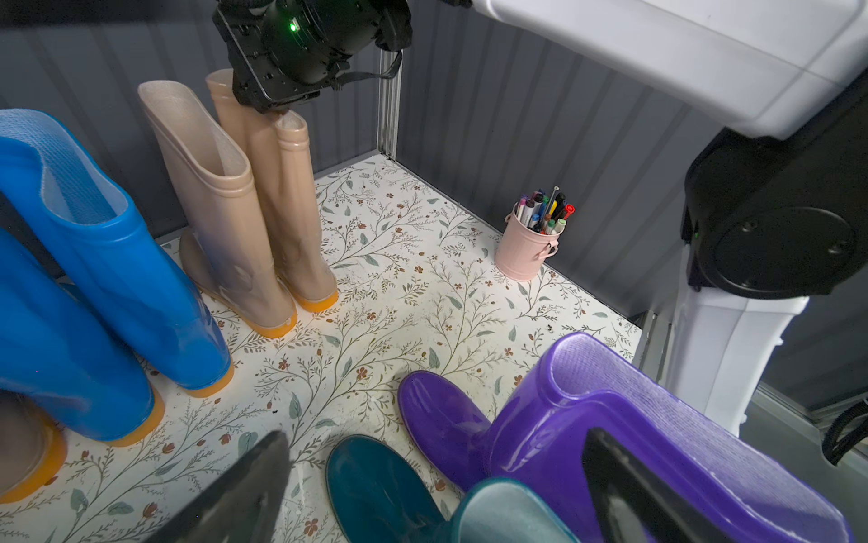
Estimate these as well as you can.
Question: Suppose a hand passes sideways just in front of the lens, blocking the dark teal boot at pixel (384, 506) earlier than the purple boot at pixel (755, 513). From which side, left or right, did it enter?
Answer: left

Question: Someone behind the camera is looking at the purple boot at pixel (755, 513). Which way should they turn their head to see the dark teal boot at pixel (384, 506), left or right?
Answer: left

